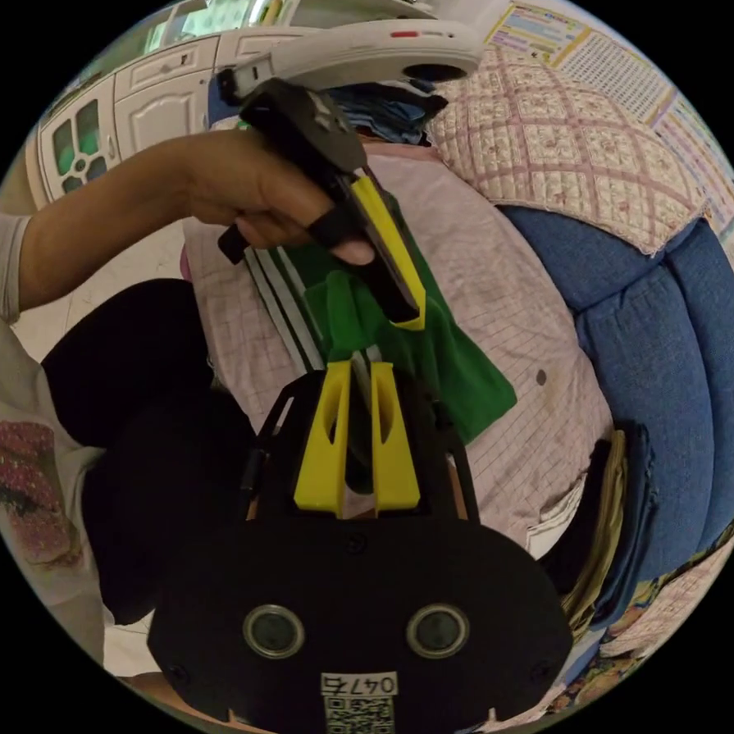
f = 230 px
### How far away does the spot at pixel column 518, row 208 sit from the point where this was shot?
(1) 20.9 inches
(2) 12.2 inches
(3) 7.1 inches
1

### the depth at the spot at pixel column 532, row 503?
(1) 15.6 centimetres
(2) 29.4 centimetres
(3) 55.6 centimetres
2

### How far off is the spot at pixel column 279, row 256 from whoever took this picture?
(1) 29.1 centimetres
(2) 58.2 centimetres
1

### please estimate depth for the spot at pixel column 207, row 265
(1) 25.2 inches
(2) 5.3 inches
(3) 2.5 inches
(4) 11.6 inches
4

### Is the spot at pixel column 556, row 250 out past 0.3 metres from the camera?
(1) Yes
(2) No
1

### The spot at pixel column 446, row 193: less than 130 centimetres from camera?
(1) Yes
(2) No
1

